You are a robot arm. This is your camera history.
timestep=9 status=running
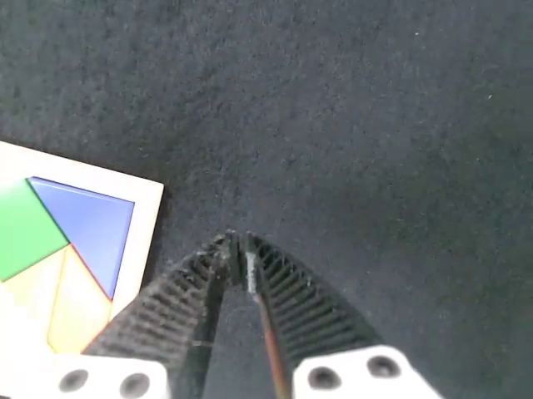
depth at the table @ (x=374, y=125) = 0.187 metres
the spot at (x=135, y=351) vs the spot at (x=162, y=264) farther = the spot at (x=162, y=264)
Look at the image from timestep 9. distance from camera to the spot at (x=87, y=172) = 0.174 metres
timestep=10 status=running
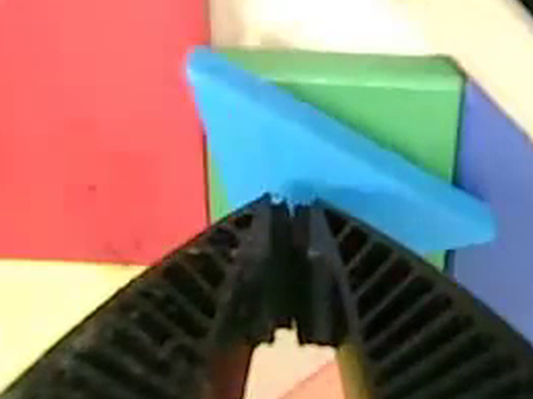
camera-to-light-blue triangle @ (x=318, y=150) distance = 0.128 metres
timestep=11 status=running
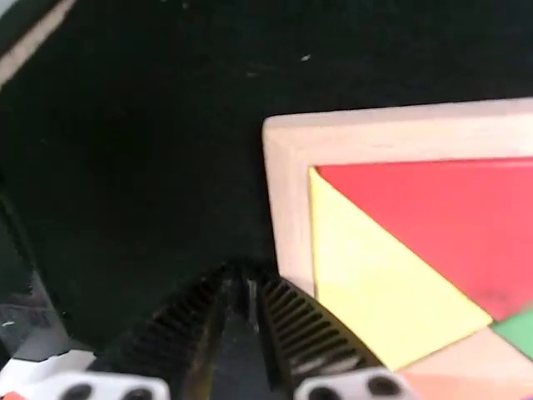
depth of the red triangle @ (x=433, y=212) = 0.092 metres
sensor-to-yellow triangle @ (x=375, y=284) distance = 0.110 metres
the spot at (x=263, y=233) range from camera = 0.114 metres
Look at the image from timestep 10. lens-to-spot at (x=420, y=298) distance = 0.112 metres
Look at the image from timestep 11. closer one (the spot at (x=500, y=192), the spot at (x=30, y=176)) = the spot at (x=500, y=192)
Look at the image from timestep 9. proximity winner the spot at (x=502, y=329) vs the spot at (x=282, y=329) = the spot at (x=282, y=329)
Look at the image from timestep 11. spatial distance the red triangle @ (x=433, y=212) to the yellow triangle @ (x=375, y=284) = 0.029 metres
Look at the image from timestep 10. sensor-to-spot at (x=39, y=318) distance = 0.156 metres
